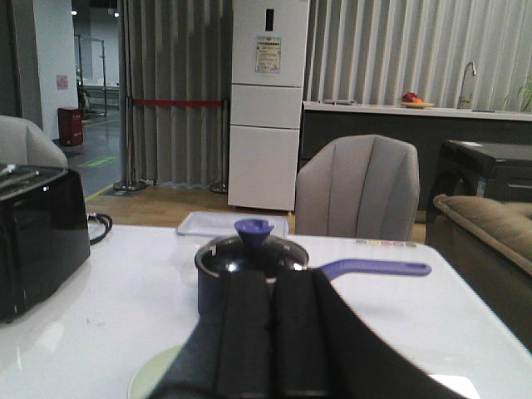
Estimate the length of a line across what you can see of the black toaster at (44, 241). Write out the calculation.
Physical size ≈ 22.4 cm
Edges: (44, 167), (44, 299)
Apparent size = 299 − 167 = 132 px
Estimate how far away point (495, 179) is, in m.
1.77
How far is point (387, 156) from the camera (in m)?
1.56
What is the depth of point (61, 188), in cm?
65.4
